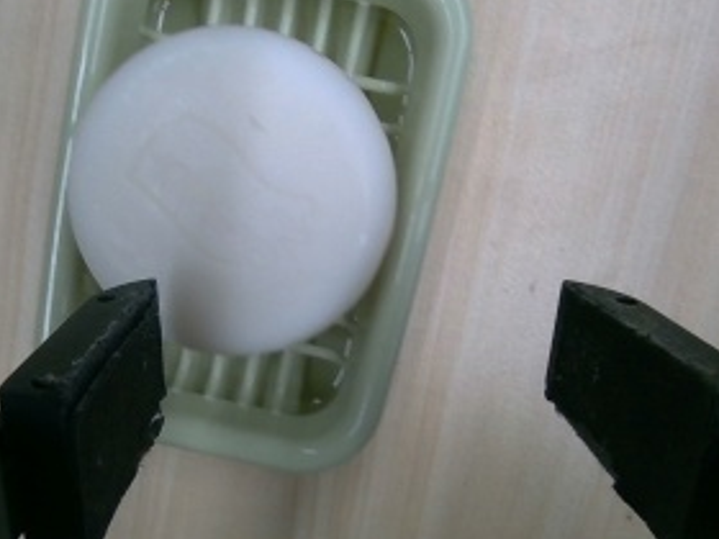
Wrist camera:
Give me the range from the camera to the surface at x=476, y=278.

16.1 cm.

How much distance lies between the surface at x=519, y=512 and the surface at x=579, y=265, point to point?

7.6 cm.

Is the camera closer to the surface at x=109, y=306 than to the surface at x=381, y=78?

Yes.

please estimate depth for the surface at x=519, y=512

17.2 cm.

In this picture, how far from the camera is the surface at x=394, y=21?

13.6 cm.

